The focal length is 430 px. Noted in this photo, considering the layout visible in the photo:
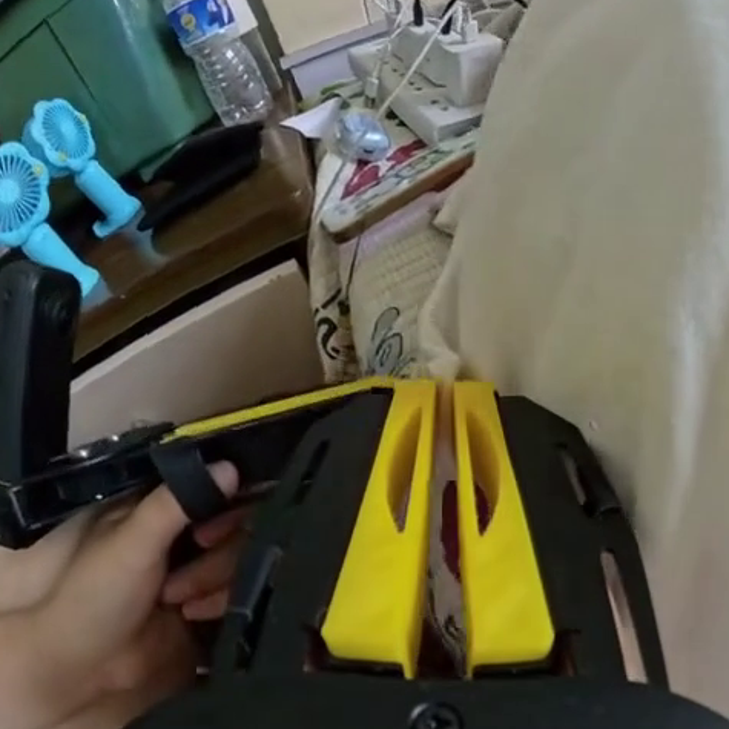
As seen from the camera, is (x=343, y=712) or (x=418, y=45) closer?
(x=343, y=712)

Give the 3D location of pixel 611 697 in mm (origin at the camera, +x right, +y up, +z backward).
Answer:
(30, -43, -39)

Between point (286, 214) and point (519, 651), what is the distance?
576 millimetres

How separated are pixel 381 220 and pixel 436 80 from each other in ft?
0.81

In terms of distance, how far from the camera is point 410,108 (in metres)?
0.55

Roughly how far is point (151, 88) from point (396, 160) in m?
0.53

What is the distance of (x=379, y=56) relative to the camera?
666 mm

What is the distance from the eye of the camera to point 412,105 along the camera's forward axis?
1.799ft

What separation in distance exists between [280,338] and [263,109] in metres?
0.50

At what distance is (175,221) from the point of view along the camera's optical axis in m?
0.64

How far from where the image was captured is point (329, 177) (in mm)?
572

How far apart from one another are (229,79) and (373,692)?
0.94 metres

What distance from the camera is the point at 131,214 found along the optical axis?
0.73m

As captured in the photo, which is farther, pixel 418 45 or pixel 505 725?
pixel 418 45

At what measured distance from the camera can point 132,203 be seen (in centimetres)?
72.7

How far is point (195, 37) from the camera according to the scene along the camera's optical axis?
25.55 inches

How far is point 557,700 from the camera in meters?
0.04

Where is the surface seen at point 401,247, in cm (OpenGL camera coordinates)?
(3.7, 12.3, -44.7)

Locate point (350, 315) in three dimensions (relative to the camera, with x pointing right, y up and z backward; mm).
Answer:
(-16, 53, -471)

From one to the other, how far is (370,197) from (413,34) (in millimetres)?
304
